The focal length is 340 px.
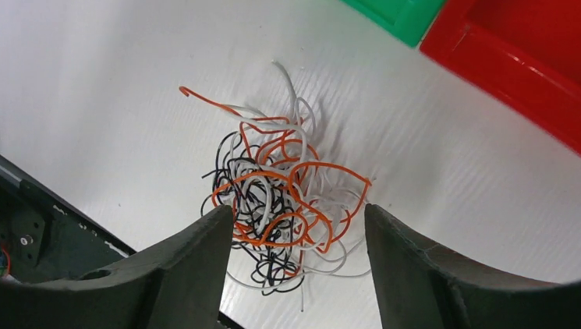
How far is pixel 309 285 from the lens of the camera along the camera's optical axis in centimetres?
25.9

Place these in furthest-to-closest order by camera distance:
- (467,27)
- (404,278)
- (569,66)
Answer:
(569,66)
(467,27)
(404,278)

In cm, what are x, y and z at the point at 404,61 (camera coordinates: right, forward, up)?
(7.1, 20.8, 6.4)

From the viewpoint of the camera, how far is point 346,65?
8.68 inches

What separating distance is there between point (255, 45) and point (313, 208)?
121 millimetres

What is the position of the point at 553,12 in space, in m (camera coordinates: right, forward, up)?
(0.142, 0.178, 0.082)

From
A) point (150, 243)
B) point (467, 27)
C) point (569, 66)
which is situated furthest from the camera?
point (150, 243)

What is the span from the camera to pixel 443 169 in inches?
8.31

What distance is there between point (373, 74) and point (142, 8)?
186 mm

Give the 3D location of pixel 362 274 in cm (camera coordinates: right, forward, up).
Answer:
(5.3, 24.2, -8.0)

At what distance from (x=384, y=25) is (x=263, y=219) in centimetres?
14.1

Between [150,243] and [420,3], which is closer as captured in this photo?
[420,3]

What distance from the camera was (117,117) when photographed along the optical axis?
0.962ft

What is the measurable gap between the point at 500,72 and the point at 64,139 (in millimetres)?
351

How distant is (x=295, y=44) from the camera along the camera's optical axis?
0.754 feet

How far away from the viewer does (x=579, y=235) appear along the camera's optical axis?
0.629 ft

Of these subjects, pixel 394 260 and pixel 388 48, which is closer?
pixel 394 260

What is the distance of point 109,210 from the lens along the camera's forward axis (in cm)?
31.6

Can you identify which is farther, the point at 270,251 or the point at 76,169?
the point at 76,169

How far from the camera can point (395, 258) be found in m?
0.10

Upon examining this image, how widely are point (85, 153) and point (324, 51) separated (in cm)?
23.9

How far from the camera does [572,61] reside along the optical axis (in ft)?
0.58

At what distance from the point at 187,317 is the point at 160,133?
21.6 cm
